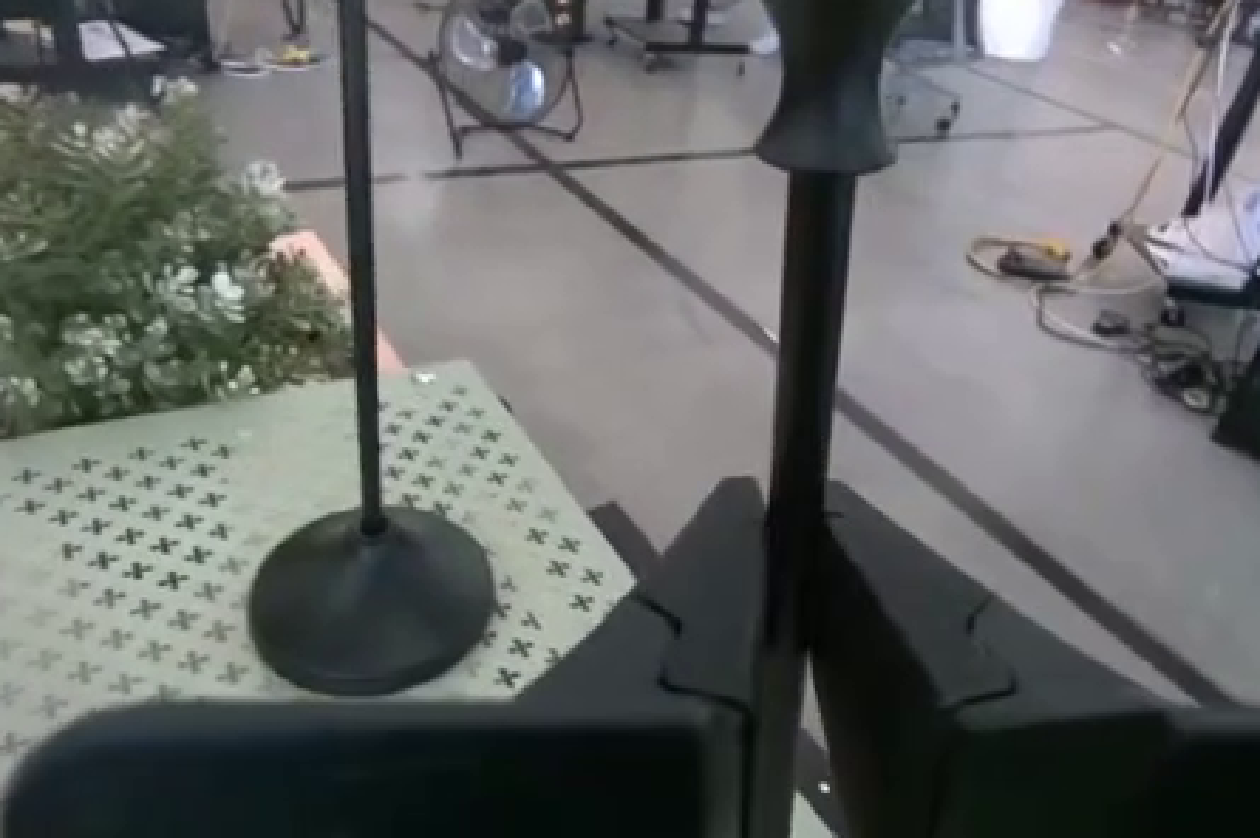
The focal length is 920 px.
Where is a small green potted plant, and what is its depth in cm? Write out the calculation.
Position in the image: (63, 295)
Endpoints: (23, 92), (81, 421)
Size in pixels = sqrt((81 - 23)^2 + (421 - 92)^2) = 334 px
Physical size ≈ 12.7 cm
Depth = focal length * physical size / size in pixels = 920 * 12.7 / 334 = 35.0 cm
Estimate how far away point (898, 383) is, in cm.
238.1
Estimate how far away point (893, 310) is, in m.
2.737
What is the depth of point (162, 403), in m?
0.337
